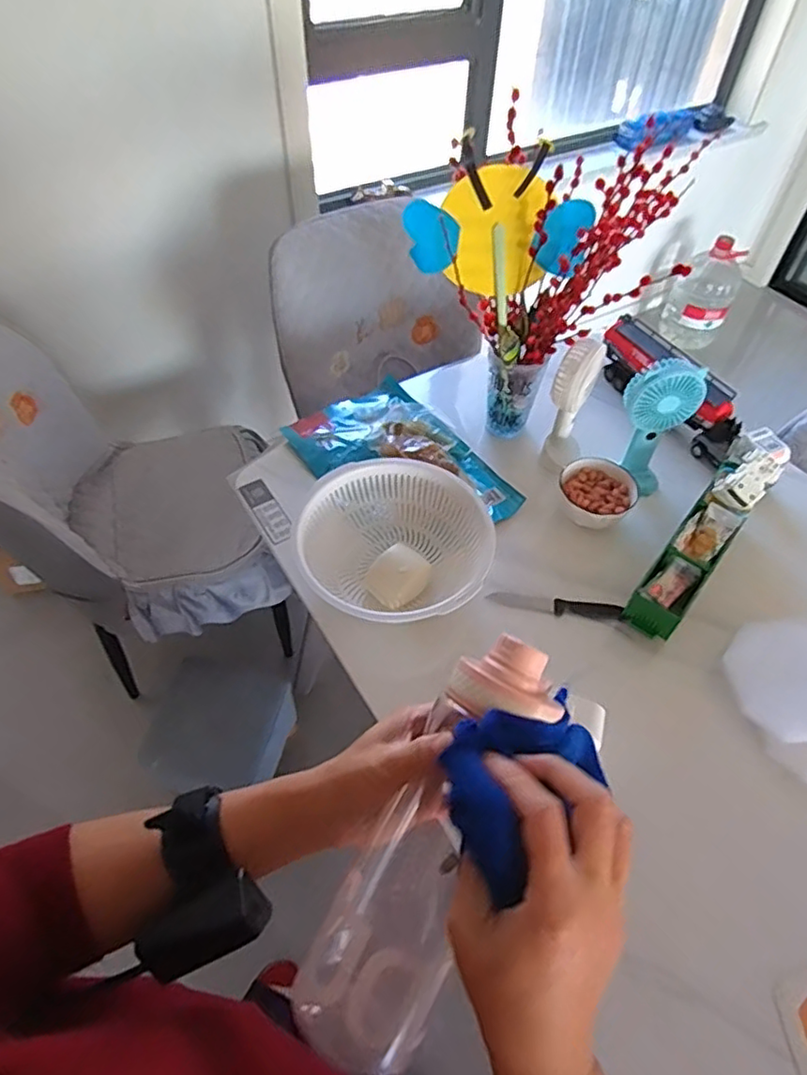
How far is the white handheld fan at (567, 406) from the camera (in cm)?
90.2
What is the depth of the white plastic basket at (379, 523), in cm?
82.9
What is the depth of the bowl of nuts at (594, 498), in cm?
90.2
